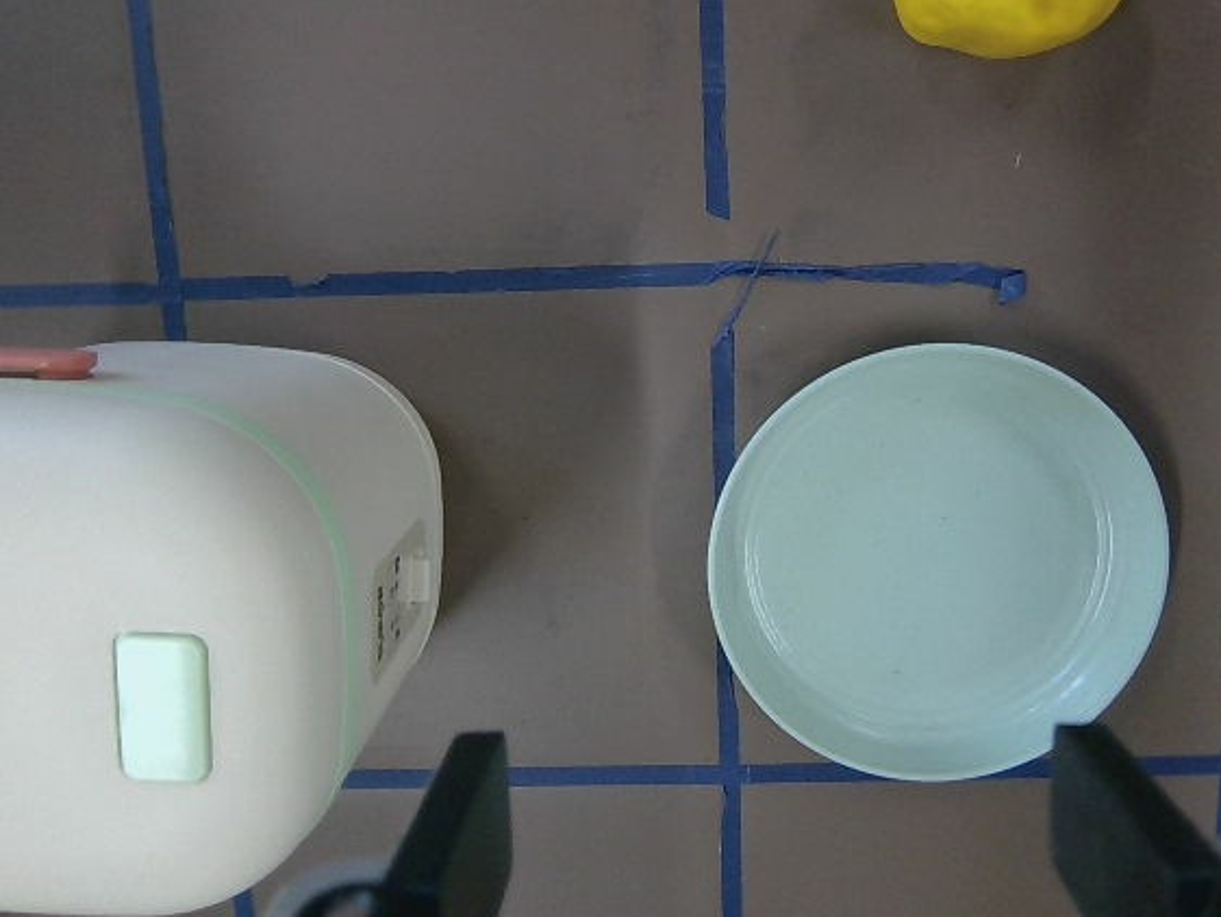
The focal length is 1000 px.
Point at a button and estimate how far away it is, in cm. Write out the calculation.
Position in the image: (161, 668)
Edges: (118, 707), (209, 707)
Size in the image = 209 - 118 = 91 px
Physical size ~ 2.5 cm
Depth = focal length * physical size / size in the image = 1000 * 2.5 / 91 = 27.5 cm
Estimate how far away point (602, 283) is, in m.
0.442
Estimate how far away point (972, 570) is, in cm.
45.8
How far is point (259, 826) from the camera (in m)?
0.297
